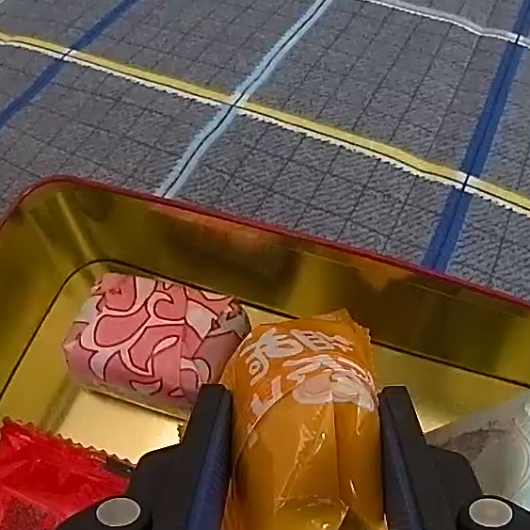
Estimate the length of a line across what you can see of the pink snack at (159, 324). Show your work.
Real span ≈ 3.5 cm
Edges: (141, 397), (170, 282)
Apparent span = √((170 − 141)² + (397 − 282)²) = 119 px
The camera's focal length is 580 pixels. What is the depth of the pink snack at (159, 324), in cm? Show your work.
Distance = focal length × real span ÷ apparent span = 580 × 3.5 ÷ 119 = 17.1 cm
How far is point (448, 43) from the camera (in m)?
0.274
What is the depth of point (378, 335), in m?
0.176
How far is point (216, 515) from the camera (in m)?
0.094
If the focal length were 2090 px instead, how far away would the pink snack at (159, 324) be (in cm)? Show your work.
Distance = focal length × real span ÷ apparent span = 2090 × 3.5 ÷ 119 = 61.5 cm
